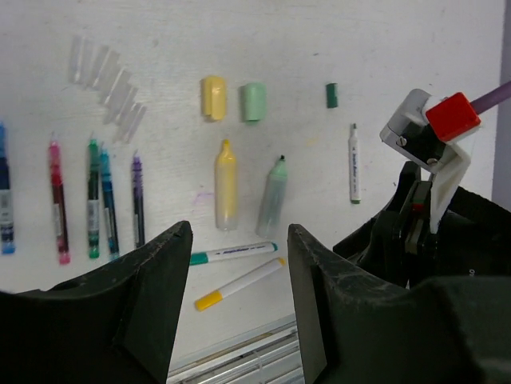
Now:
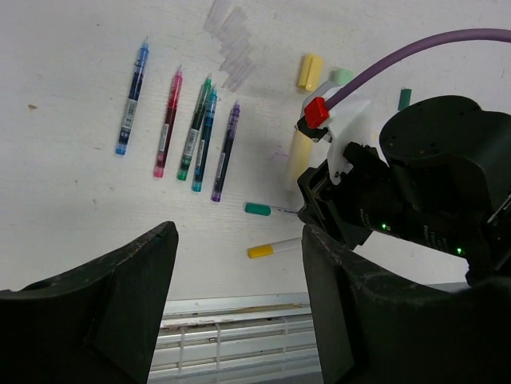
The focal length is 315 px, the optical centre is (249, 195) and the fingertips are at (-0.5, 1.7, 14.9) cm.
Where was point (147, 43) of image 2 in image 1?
[1, 120]
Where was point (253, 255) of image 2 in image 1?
[202, 307]
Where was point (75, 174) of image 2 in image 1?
out of view
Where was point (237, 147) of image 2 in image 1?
[150, 203]
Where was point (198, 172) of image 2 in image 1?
[111, 243]
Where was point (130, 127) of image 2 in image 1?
[11, 221]
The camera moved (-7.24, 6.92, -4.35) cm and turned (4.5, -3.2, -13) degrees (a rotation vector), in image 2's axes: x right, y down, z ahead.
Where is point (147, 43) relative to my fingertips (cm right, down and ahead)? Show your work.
In image 1: (1, 120)
Lens distortion: small
Corrected for the turn = (1, 120) rotated by (-4.5, 3.2, 13) degrees = (52, 99)
Disparity in x = 52 − 147 = -95 px
Pixels from centre = 52 − 249 = -197 px
Depth = (focal length × move right − pixels from centre × move ahead) / disparity = (315 × (-7.24) − (-197) × (-4.35)) / (-95) = (-2280.6 − 856.95) / (-95) = -3137.55 / (-95) = 33.0 cm
Right of the camera ≈ -10.9 cm
Down from the camera ≈ -16.1 cm
Offset = (right, down, depth) − fingertips = (-10.9, -16.1, 33.0) − (-0.5, 1.7, 14.9) = (-10.4, -17.8, 18.1) cm
Would the fingertips close on that exact spot? no
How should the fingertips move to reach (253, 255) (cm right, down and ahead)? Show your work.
In image 1: (202, 307)
Lens distortion: small
Corrected for the turn = (202, 307) rotated by (-4.5, 3.2, 13) degrees = (191, 322)
Disparity in y = 322 − 255 = 67 px
Pixels from centre = 322 − 195 = 127 px
Depth = (focal length × move down − pixels from centre × move ahead) / disparity = (315 × 6.92 − 127 × (-4.35)) / 67 = (2179.8 − (-552.45)) / 67 = 2732.25 / 67 = 40.8 cm
Right of the camera = (x − centre x) × depth / focal length = (253 − 249) × 40.8 / 315 = 0.5 cm
Down from the camera = (y − centre y) × depth / focal length = (255 − 195) × 40.8 / 315 = 7.8 cm
Offset = (right, down, depth) − fingertips = (0.5, 7.8, 40.8) − (-0.5, 1.7, 14.9) = (1.0, 6.1, 25.9) cm
Would the fingertips close on that exact spot? no
